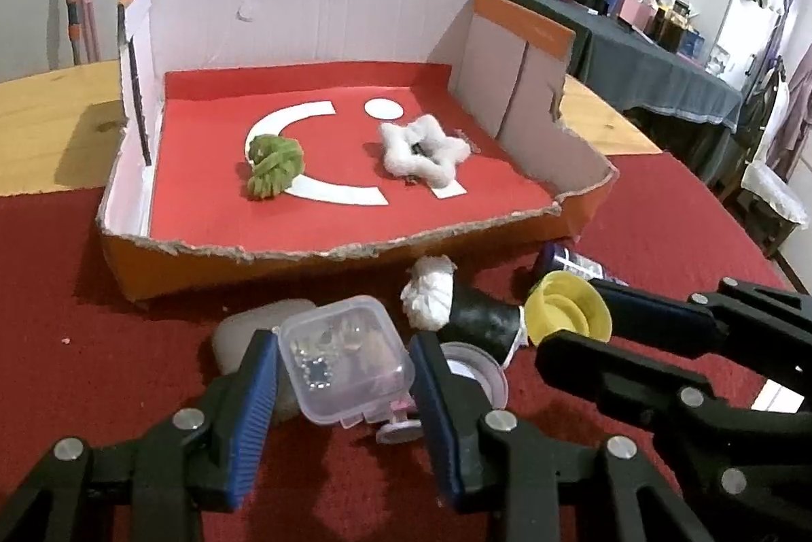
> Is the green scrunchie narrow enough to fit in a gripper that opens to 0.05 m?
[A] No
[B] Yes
[B]
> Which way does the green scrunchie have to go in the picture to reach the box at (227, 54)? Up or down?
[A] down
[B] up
[B]
